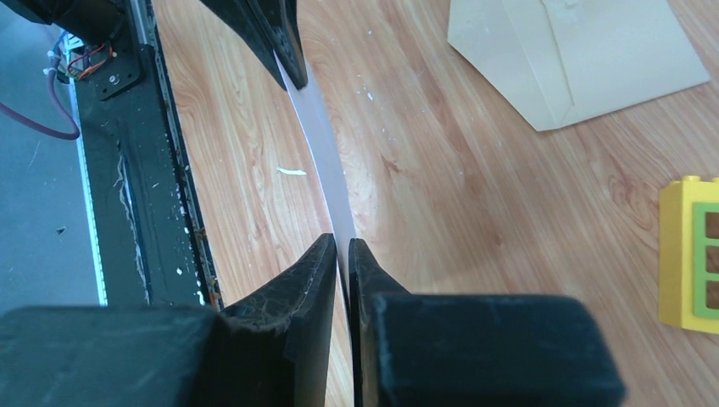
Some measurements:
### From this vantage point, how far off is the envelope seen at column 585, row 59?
30.0 cm

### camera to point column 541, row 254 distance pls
28.5 cm

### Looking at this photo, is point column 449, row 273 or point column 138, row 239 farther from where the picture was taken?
point column 138, row 239

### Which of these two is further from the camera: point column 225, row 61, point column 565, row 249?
point column 225, row 61

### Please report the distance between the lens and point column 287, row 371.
6.1 cm

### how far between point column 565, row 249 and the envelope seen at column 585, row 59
15.9 cm

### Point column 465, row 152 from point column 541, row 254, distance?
10.4 cm

